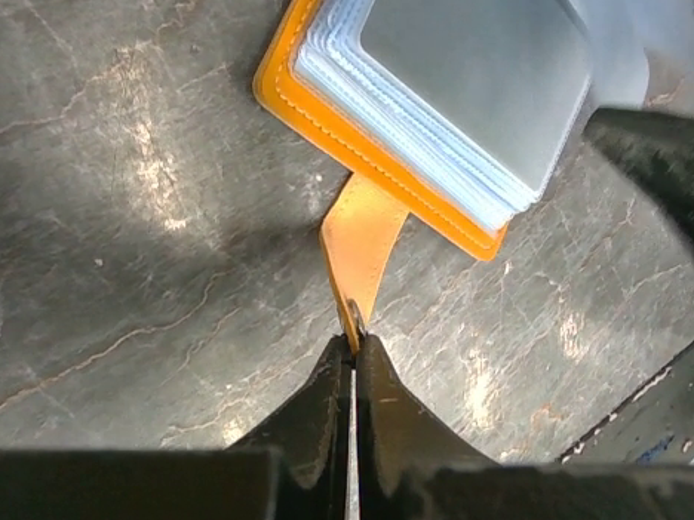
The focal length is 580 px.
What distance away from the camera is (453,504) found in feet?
0.103

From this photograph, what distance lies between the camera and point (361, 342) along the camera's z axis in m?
0.135

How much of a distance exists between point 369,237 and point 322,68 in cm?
5.2

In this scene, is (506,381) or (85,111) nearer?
(85,111)

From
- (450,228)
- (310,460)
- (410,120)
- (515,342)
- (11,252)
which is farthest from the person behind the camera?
(515,342)

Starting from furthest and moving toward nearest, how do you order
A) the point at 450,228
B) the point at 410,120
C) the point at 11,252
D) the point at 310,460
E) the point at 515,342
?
the point at 515,342 > the point at 450,228 > the point at 410,120 > the point at 11,252 > the point at 310,460

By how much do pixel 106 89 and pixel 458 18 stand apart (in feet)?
0.283

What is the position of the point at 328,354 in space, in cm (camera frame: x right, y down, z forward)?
(-0.4, 2.1, 12.8)

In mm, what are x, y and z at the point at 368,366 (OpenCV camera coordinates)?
(4, 22, 118)

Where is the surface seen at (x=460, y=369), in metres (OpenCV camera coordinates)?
(0.043, 0.041, 0.217)

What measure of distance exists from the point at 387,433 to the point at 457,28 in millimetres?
108

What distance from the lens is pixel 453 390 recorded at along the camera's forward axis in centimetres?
21.8

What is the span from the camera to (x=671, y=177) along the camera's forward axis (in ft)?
0.457

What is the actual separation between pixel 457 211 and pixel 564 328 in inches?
4.47

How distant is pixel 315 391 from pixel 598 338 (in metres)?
0.217

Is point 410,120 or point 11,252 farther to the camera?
point 410,120

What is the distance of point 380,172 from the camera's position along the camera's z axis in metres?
0.154

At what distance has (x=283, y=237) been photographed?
6.03 inches

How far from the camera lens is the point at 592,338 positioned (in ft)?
0.898

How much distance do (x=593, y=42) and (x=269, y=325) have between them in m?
0.133

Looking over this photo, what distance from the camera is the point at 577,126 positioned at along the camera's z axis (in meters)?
0.217

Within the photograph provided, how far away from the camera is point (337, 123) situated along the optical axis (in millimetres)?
142

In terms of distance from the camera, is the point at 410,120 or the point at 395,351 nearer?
the point at 410,120
